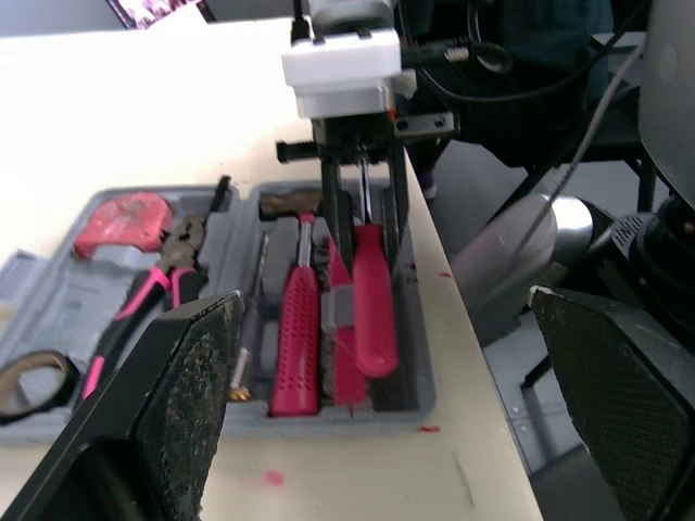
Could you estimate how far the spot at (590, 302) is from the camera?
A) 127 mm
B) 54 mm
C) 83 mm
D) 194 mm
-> C
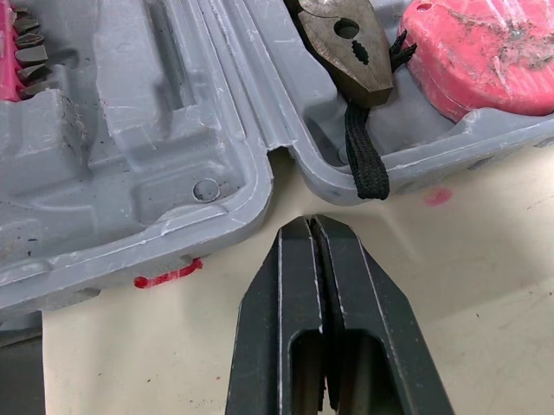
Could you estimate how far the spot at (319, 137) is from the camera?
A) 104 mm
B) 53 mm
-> A
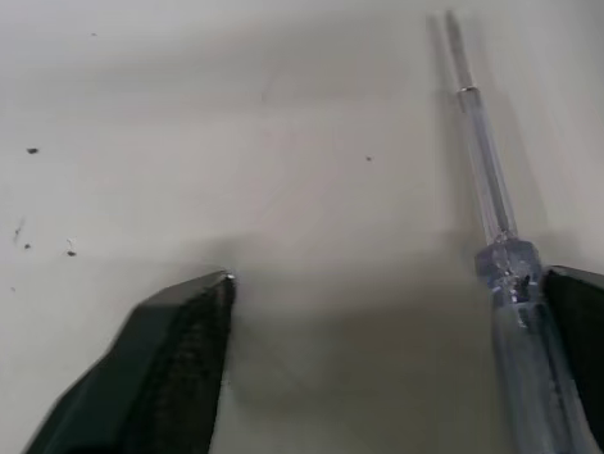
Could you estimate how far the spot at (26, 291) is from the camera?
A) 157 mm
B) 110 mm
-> B
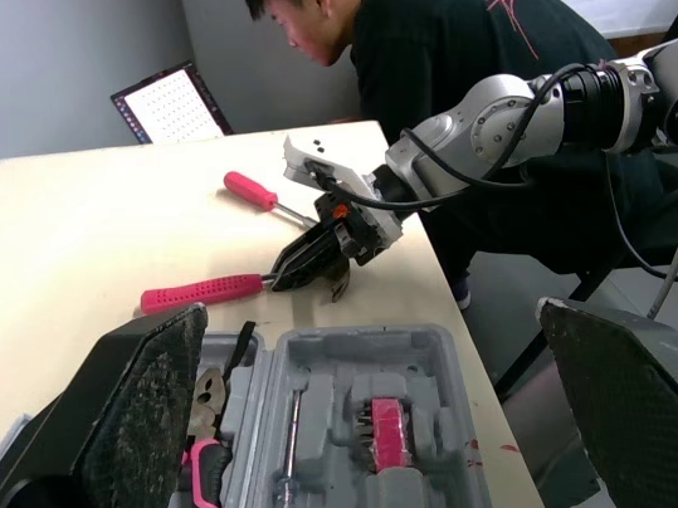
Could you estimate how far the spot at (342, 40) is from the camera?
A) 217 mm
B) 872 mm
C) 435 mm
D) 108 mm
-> B
